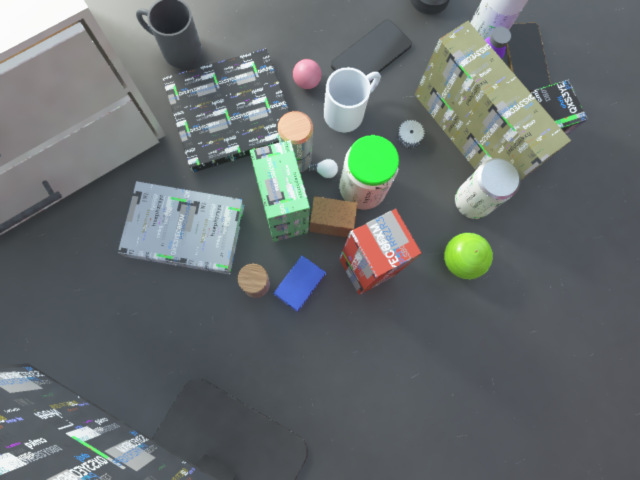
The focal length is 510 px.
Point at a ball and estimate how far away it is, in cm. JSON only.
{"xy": [307, 74], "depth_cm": 88.0}
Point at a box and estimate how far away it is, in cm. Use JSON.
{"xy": [378, 251], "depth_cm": 66.4}
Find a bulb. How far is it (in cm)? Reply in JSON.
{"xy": [325, 168], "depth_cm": 86.1}
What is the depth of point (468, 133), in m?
0.851
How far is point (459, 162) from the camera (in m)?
0.905
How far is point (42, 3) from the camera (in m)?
0.565
